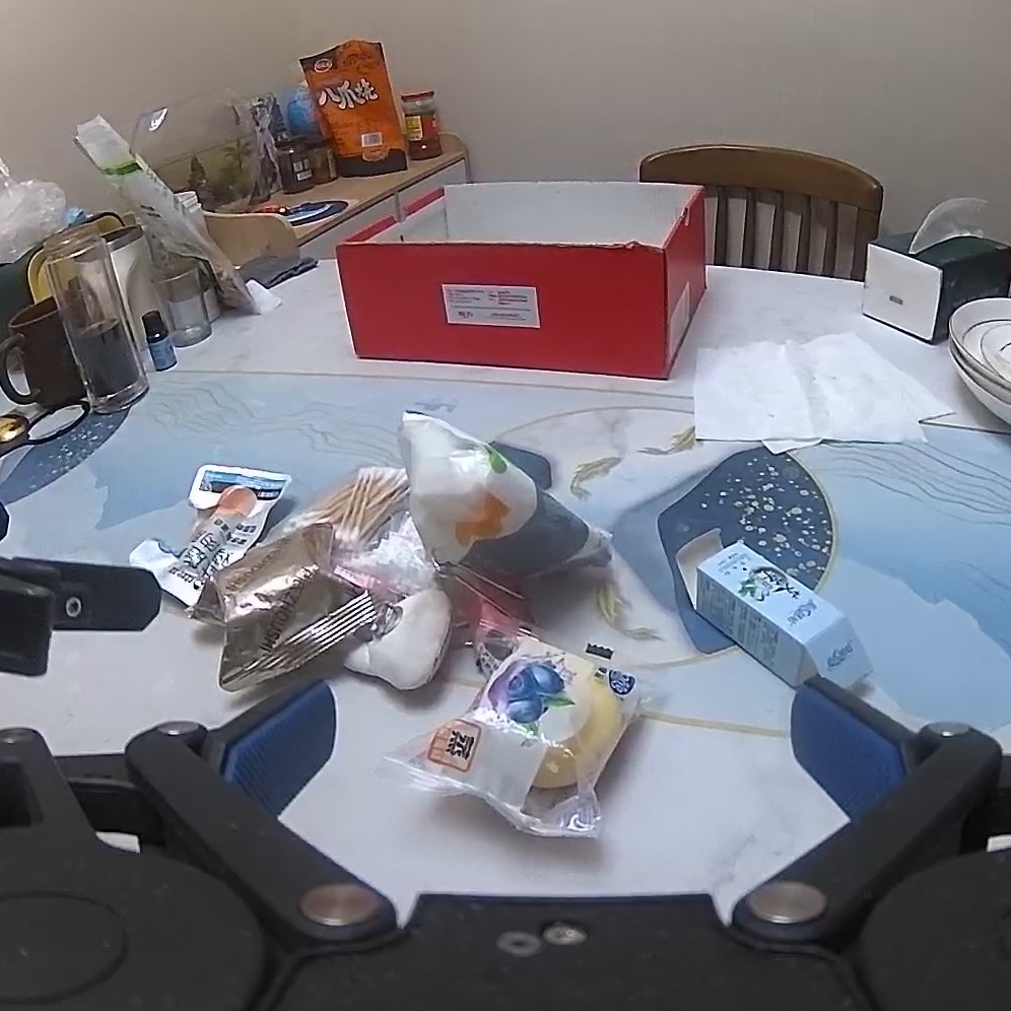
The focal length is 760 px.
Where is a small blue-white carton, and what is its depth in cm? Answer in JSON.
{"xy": [771, 614], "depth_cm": 32.6}
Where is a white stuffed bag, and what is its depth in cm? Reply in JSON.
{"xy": [472, 492], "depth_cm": 31.6}
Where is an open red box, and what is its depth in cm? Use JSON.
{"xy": [528, 294], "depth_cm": 56.4}
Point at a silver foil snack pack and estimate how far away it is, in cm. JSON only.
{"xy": [284, 619], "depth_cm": 33.8}
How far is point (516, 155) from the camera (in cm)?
138.0
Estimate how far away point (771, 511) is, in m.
0.438
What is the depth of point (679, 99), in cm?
122.7
